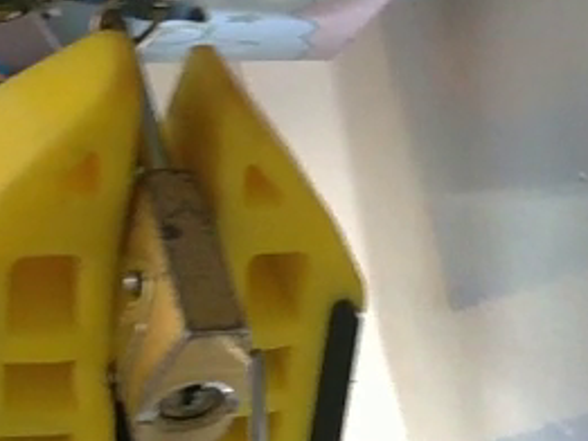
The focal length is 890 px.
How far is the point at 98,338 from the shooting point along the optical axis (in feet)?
0.361

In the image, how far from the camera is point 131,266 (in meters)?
0.107

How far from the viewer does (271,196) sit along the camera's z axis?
115mm

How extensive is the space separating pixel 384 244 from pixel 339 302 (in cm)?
23.2

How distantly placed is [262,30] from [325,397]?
0.069m

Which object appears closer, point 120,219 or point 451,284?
point 120,219

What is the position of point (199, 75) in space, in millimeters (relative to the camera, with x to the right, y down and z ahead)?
(-12, -19, 116)

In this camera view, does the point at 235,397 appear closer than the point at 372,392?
Yes

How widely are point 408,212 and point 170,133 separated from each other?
0.185 metres

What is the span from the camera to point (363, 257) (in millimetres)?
400

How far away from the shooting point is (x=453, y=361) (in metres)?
0.292

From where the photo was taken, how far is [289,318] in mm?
122

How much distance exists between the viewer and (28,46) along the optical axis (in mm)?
149

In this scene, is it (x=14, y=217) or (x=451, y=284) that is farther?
(x=451, y=284)

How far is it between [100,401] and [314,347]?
3.1 centimetres

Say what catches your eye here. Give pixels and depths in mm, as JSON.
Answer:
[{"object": "padlock", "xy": [188, 347], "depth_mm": 94}]

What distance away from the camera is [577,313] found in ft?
0.600

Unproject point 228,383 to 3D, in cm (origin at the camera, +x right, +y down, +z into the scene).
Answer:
(-0.8, 1.9, 10.1)
